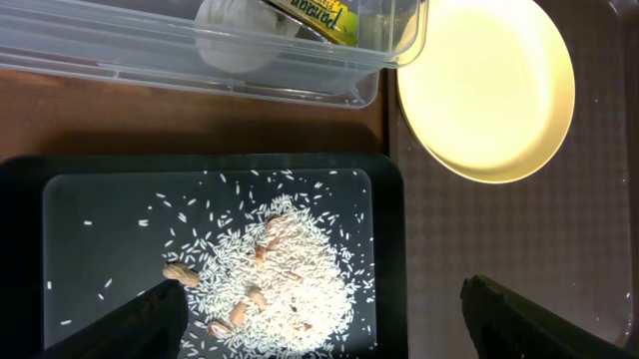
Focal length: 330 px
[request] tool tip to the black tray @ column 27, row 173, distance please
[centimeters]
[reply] 23
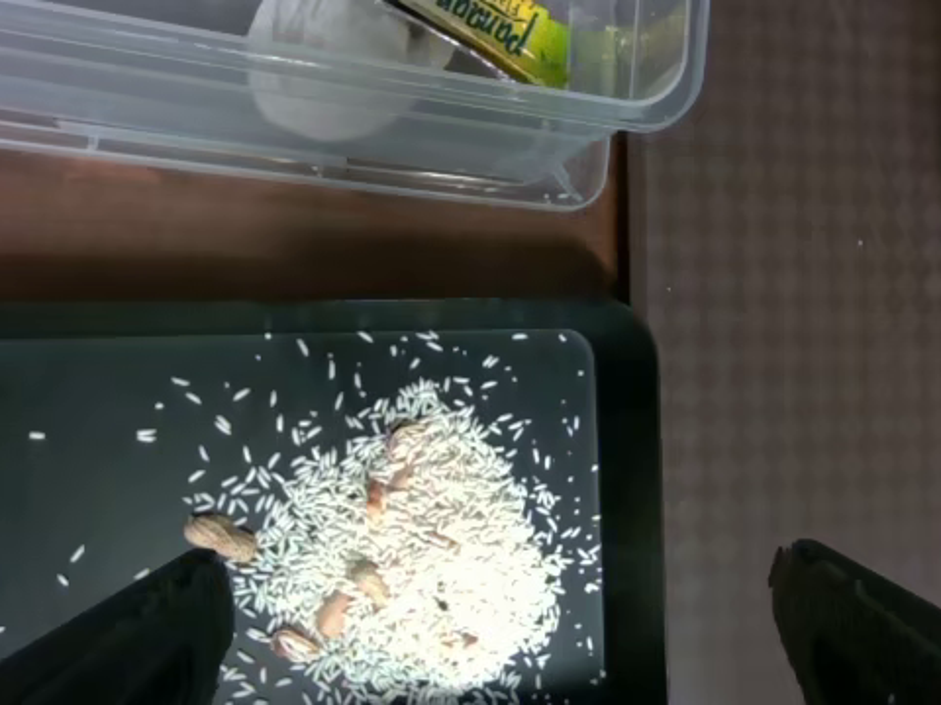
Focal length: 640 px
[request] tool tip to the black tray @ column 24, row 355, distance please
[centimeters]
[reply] 22
